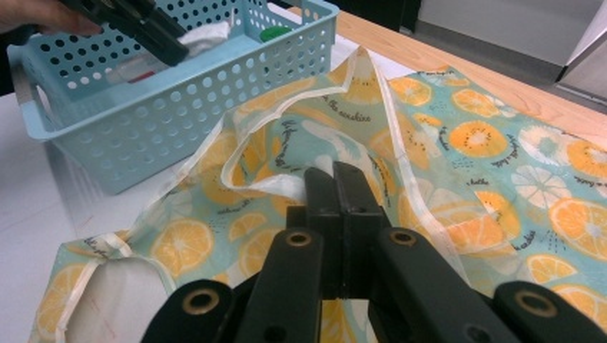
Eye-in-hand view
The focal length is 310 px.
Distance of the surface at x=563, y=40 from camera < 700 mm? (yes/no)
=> no
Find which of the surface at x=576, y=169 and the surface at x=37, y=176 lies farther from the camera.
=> surface at x=37, y=176
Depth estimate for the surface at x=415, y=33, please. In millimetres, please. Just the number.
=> 1809
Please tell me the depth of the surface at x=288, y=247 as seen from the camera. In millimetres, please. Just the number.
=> 69
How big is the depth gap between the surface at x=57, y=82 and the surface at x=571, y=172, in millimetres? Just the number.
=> 114
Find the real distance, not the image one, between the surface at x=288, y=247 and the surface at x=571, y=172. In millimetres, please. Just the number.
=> 291
